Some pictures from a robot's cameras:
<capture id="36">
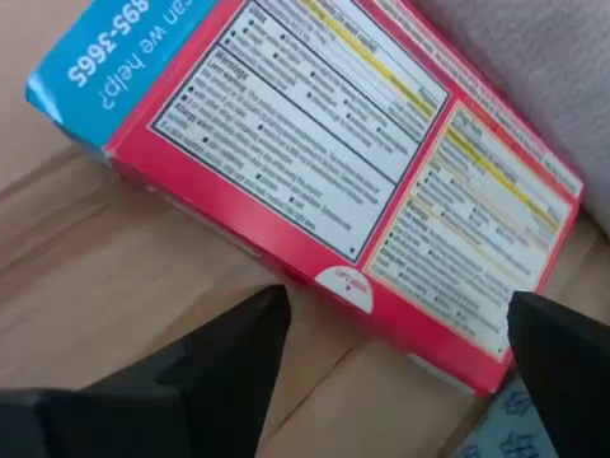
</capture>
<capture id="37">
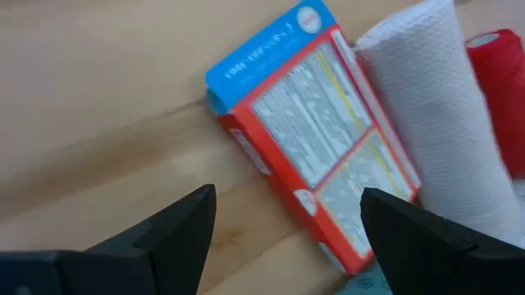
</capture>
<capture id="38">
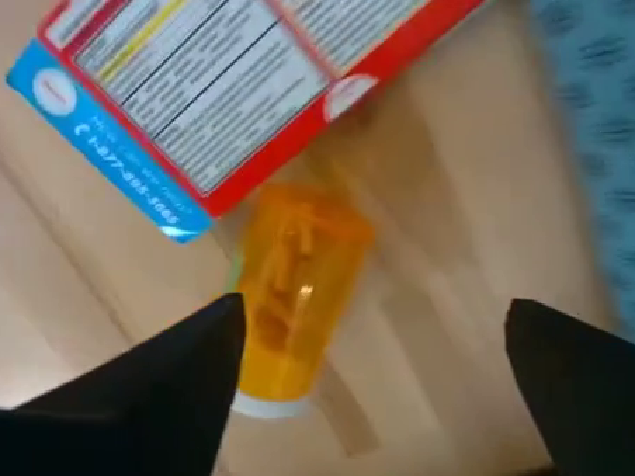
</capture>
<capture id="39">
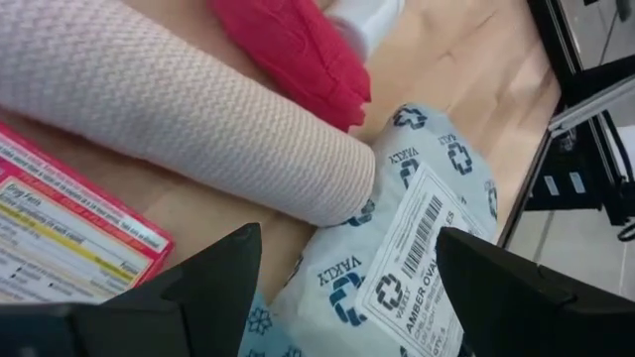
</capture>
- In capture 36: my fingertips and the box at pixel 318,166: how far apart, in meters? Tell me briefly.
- Close to 0.042 m.
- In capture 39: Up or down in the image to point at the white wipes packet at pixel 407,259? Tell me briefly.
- Down.
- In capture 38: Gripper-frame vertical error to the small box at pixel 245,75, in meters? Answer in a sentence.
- That's 0.054 m up, gripper frame.
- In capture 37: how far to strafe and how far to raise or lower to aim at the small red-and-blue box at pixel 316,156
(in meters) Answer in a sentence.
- Shift it 0.015 m right and 0.007 m up.
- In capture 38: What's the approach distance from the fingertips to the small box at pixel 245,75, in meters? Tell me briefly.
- Approx. 0.042 m.
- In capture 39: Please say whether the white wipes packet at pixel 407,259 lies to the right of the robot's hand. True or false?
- True.
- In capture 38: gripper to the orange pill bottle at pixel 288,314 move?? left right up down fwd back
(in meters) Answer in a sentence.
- The orange pill bottle at pixel 288,314 is 0.025 m left, 0.019 m down and 0.032 m forward.
